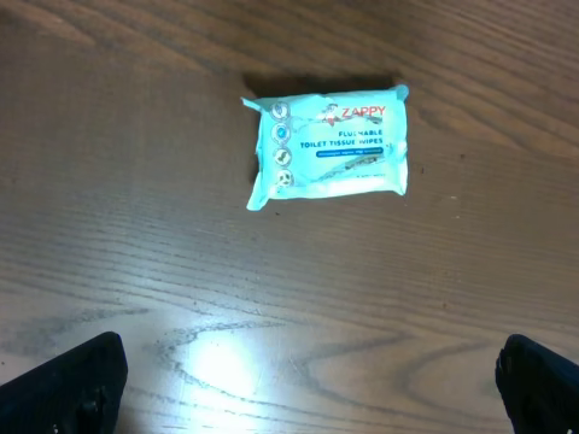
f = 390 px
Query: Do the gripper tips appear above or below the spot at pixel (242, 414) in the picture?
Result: Above
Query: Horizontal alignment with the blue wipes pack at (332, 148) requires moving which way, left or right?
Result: Right
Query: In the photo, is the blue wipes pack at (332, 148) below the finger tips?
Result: No
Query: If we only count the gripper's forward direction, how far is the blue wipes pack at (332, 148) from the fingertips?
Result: About 0.20 m
